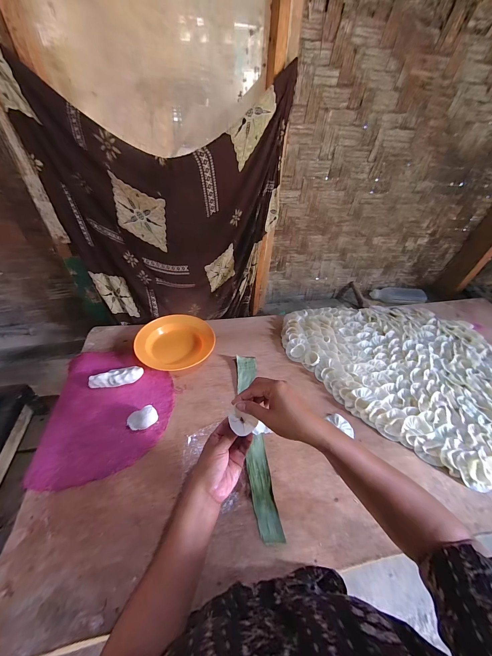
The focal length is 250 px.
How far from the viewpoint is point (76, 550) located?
415mm

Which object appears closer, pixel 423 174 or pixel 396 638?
pixel 396 638

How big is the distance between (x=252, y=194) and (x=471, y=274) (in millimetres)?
983

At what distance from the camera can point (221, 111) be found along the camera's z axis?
0.579 m

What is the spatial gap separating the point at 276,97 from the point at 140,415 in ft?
2.342

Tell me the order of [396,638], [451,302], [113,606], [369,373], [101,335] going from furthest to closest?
1. [451,302]
2. [101,335]
3. [369,373]
4. [113,606]
5. [396,638]

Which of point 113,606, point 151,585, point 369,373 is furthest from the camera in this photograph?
point 369,373

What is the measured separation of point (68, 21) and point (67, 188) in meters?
0.275

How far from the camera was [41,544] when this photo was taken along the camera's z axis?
416 millimetres

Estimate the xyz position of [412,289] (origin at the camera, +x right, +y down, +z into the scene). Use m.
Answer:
(0.713, -0.167, 1.082)

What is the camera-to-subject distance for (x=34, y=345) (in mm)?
881

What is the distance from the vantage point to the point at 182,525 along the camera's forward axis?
0.347 metres

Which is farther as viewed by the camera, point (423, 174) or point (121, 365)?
point (423, 174)

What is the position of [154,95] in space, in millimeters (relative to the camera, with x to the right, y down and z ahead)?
(-199, -507, 550)

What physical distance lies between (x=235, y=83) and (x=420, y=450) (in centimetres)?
90.5

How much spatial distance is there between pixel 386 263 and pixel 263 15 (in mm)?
830

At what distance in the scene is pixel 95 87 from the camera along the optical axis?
525mm

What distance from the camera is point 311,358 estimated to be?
72.8 centimetres

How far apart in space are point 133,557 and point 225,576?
0.152 metres

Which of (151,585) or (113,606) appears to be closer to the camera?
(151,585)

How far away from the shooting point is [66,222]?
592 millimetres

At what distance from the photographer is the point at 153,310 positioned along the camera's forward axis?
0.791 m

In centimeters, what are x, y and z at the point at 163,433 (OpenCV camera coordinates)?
(-18.4, 23.5, 56.5)
